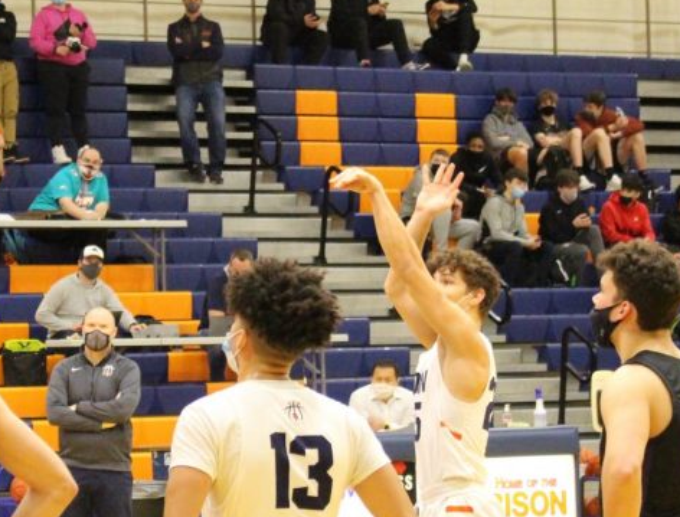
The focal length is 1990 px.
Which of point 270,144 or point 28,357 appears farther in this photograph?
point 270,144

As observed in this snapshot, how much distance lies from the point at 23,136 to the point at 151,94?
2.04 m

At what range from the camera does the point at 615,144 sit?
22481 millimetres

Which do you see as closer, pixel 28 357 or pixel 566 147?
pixel 28 357

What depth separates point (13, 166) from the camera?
1947 centimetres

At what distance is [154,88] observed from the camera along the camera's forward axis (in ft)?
71.8

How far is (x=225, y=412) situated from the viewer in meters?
4.90

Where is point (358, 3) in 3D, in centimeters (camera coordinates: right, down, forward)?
(21, -292, 2279)

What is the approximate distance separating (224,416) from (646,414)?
1277mm

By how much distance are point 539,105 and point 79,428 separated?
35.9 feet

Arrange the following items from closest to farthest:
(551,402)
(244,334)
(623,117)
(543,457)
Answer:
(244,334) < (543,457) < (551,402) < (623,117)

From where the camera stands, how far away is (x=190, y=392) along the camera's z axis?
16888 mm

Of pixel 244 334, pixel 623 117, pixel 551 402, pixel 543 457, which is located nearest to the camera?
pixel 244 334

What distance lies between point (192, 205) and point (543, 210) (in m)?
3.60

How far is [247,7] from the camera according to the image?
24001 mm

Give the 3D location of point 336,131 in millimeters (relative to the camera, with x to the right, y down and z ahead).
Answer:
(-40, -1391, 21839)

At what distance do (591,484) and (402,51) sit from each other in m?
8.00

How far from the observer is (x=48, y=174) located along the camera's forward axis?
19452 mm

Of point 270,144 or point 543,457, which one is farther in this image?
point 270,144

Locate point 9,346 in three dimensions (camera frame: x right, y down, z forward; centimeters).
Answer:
(-272, 72, 1638)

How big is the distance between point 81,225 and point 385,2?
7239 millimetres

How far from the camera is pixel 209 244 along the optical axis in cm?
1920

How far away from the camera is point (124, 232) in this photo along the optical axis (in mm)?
18942
